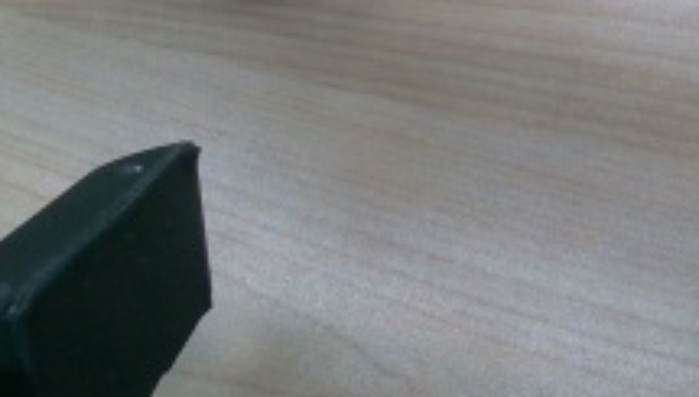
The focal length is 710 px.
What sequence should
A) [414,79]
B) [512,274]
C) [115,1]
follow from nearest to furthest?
1. [512,274]
2. [414,79]
3. [115,1]

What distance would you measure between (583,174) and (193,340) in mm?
68

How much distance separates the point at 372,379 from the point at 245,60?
0.219 feet

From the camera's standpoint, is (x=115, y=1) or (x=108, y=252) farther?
(x=115, y=1)

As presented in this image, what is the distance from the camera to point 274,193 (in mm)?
126

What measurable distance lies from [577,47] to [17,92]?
10.8 cm

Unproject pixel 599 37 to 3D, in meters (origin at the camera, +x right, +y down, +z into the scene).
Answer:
(0.049, -0.031, 0.131)

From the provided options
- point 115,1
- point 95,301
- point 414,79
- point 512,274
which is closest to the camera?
point 95,301

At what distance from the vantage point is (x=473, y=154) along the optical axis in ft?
0.40

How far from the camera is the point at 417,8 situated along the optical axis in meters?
0.14

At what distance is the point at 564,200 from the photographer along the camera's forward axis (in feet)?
0.38

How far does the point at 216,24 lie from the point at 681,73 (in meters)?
0.09

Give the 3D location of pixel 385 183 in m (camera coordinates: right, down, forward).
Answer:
(0.007, -0.003, 0.123)

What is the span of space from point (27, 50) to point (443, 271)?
0.313 ft

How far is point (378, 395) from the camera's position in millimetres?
107

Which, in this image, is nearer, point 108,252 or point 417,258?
point 108,252

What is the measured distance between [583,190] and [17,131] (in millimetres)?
103

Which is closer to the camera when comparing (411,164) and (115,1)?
(411,164)

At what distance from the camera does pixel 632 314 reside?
0.11 m

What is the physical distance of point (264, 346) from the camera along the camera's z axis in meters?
0.11

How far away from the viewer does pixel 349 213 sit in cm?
12.2

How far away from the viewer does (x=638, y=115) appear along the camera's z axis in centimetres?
12.1

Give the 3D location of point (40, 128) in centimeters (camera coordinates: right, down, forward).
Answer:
(-5.6, -1.3, 13.9)
